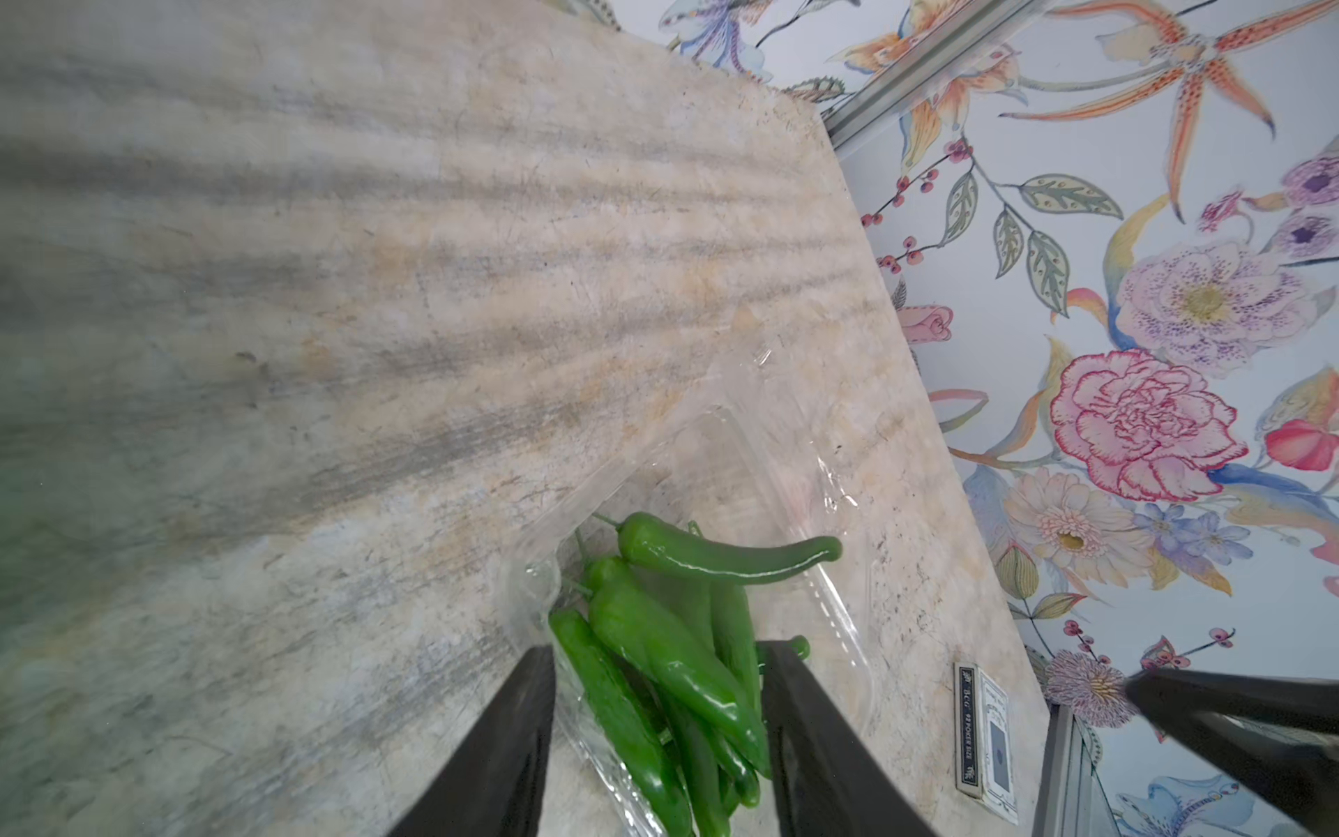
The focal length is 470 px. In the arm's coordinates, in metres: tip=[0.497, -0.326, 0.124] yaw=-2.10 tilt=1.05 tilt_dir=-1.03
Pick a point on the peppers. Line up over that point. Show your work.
Peppers: pixel (674, 638)
Where the gripper would land: (473, 648)
Offset right in the picture ≈ 0.053 m
Offset up in the picture ≈ 0.003 m
Picture right, in the arm's axes = (cos(yaw), sin(yaw)) = (cos(-2.10), sin(-2.10)) = (-0.505, -0.863)
Picture up, in the arm's axes = (-sin(yaw), cos(yaw)) = (0.863, -0.505)
Move = offset right × picture right + offset up × picture up = 0.053 × (-0.505, -0.863) + 0.003 × (0.863, -0.505) = (-0.024, -0.047) m
Goal = tip + move = (0.497, -0.326) + (-0.024, -0.047) = (0.473, -0.373) m
Length of the move = √((-0.024)² + (-0.047)²) = 0.053 m
Lined up before moving (within 0.02 m)? 0.053 ≥ 0.02, so no
